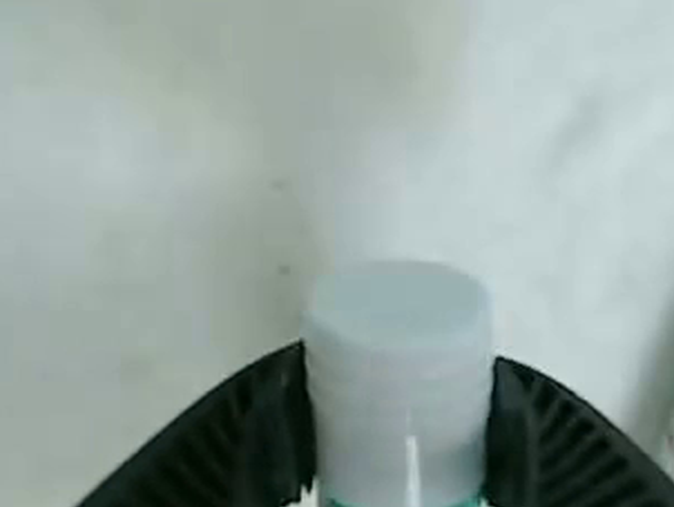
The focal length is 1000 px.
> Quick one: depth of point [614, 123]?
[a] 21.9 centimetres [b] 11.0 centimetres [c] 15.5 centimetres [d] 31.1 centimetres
[c]
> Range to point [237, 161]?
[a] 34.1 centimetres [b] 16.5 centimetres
[b]
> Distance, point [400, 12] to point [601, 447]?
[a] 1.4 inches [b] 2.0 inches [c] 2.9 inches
[c]
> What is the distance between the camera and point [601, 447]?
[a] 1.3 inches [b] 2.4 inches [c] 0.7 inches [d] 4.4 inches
[d]
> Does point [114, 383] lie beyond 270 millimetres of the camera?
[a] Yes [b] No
[b]
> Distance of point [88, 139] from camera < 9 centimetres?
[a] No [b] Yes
[a]
